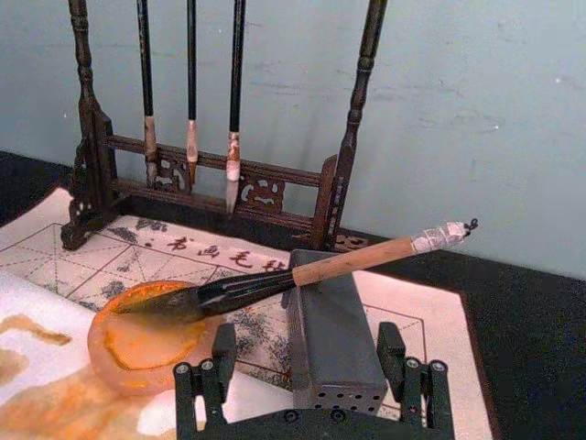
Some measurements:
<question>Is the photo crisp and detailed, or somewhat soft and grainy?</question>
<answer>The photo is somewhat soft and grainy.</answer>
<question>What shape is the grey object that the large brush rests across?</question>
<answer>A long rectangular block</answer>
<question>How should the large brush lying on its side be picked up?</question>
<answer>Grip it gently by the wooden handle and lift it without touching the dark bristles.</answer>
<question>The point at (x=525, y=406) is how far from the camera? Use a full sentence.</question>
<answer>From the lens, the point at (x=525, y=406) is about 266 millimeters away.</answer>
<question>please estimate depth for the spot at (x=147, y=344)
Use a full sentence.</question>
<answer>From the viewpoint of this photo, the spot at (x=147, y=344) is 254 millimeters away.</answer>
